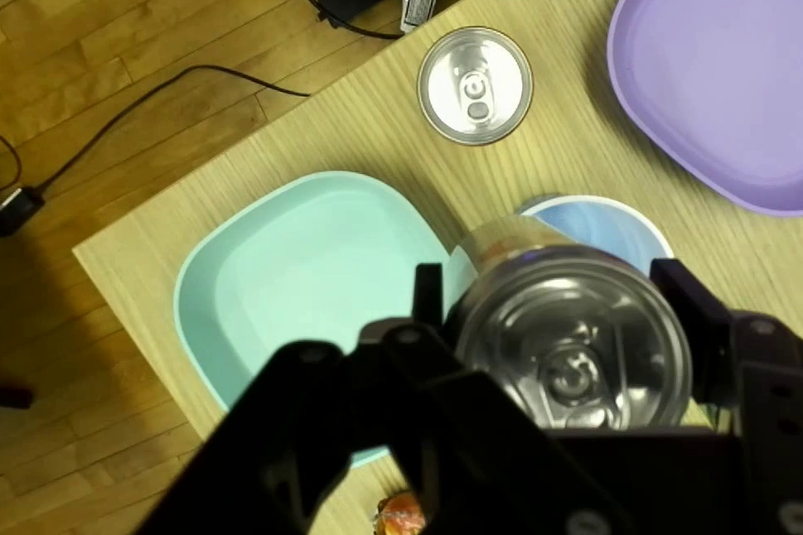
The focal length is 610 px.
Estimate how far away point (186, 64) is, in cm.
112.0
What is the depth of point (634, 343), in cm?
14.3
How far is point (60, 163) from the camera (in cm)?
118.2
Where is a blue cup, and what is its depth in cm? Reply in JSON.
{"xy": [595, 221], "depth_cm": 37.8}
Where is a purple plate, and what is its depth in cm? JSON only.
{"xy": [786, 36], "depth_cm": 36.6}
